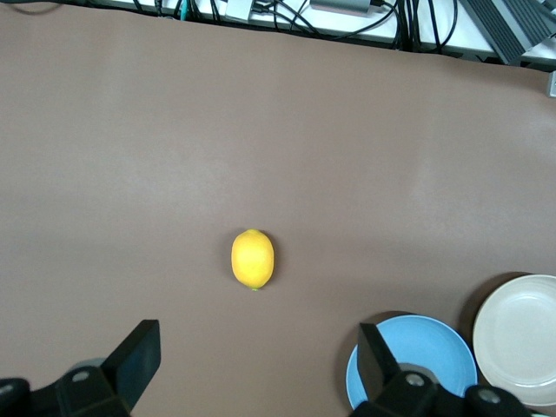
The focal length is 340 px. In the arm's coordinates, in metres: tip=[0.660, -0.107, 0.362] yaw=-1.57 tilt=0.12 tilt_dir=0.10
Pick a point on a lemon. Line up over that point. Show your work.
Lemon: at (252, 248)
Going straight down, the gripper lands at: (277, 257)
Offset right in the image ≈ -0.035 m
Offset up in the image ≈ 0.021 m
Image right, in the arm's axes = (cos(yaw), sin(yaw)) = (cos(-1.57), sin(-1.57)) = (0.001, -1.000)
Image up, in the arm's axes = (-sin(yaw), cos(yaw)) = (1.000, 0.001)
Move = offset right × image right + offset up × image up = -0.035 × (0.001, -1.000) + 0.021 × (1.000, 0.001) = (0.021, 0.035) m
Goal = tip + move = (0.660, -0.107) + (0.021, 0.035) = (0.681, -0.072) m
Length of the move = √(0.021² + 0.035²) = 0.041 m
Lined up to begin with (within 0.02 m)? 0.041 ≥ 0.02, so no
